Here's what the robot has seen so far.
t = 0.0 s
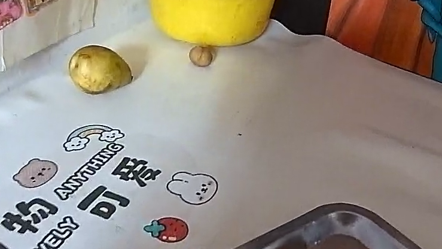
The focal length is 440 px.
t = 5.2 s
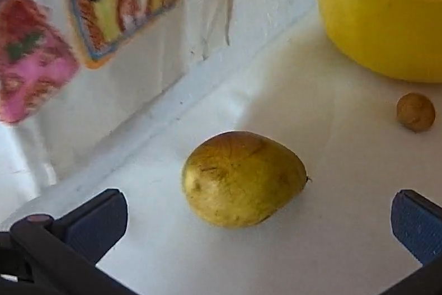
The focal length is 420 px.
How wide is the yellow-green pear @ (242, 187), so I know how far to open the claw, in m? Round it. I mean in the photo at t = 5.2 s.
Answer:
0.06 meters.
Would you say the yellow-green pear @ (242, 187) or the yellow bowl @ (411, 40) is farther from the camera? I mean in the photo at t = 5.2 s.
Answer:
The yellow bowl.
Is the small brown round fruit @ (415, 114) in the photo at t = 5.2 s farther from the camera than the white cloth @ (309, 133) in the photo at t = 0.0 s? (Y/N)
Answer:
N.
